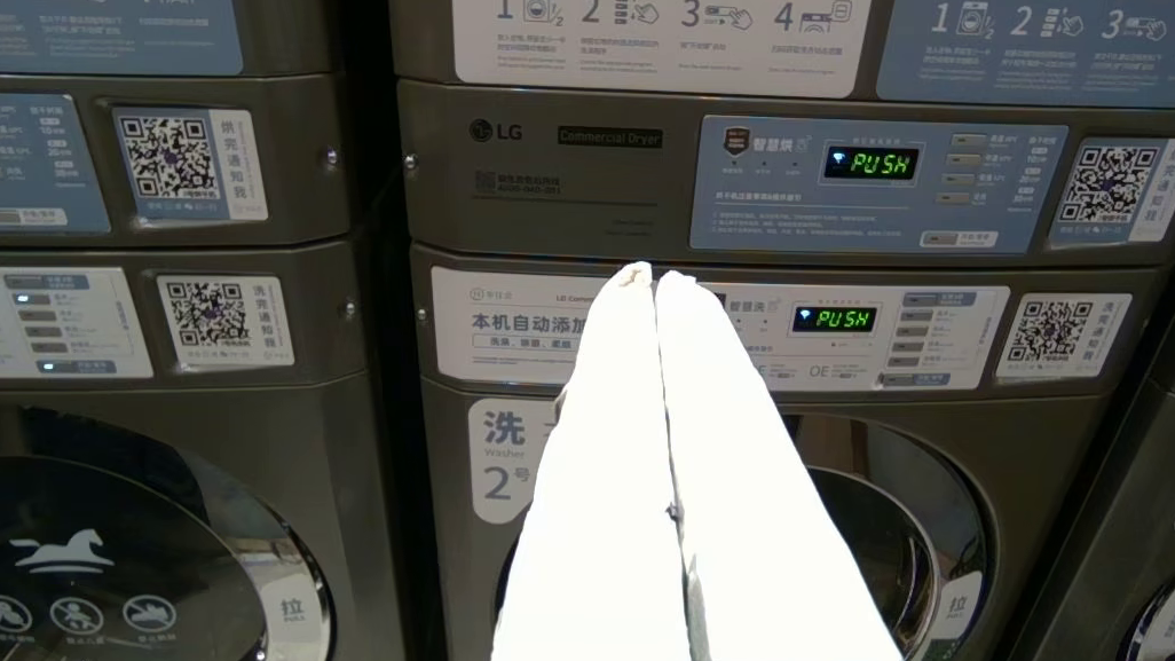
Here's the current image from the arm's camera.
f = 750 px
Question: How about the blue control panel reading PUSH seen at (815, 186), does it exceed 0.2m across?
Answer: No

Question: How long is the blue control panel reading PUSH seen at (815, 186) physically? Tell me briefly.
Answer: I make the blue control panel reading PUSH seen at (815, 186) about 0.278m.

